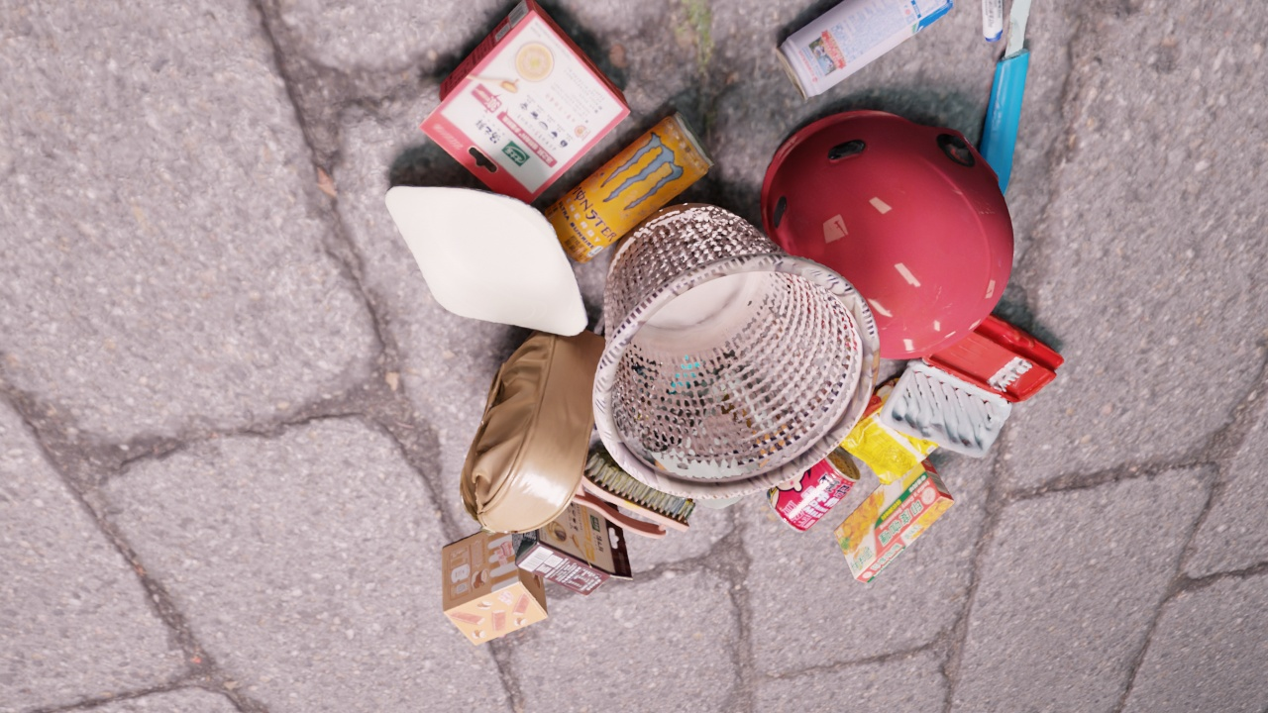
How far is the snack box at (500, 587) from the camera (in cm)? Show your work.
Endpoints: (483, 530), (483, 643)
Actual size ≈ 12.8 cm
Size in pixels = 643 - 530 = 113 px
Focal length ≈ 910 px
Distance from the camera = focal length * actual size / size in pixels = 910 * 12.8 / 113 = 103.1 cm
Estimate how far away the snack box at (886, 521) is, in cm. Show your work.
Endpoints: (846, 560), (939, 475)
Actual size ≈ 15.3 cm
Size in pixels = sqrt((939 - 846)^2 + (560 - 475)^2) = 126 px
Distance from the camera = focal length * actual size / size in pixels = 910 * 15.3 / 126 = 110.5 cm
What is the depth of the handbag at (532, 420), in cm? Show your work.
Endpoints: (564, 336), (507, 533)
Actual size ≈ 18.8 cm
Size in pixels = sqrt((564 - 507)^2 + (533 - 336)^2) = 205 px
Distance from the camera = focal length * actual size / size in pixels = 910 * 18.8 / 205 = 83.5 cm
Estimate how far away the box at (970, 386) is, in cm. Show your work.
Endpoints: (1016, 326), (915, 437)
Actual size ≈ 16.2 cm
Size in pixels = sqrt((1016 - 915)^2 + (437 - 326)^2) = 150 px
Distance from the camera = focal length * actual size / size in pixels = 910 * 16.2 / 150 = 98.3 cm
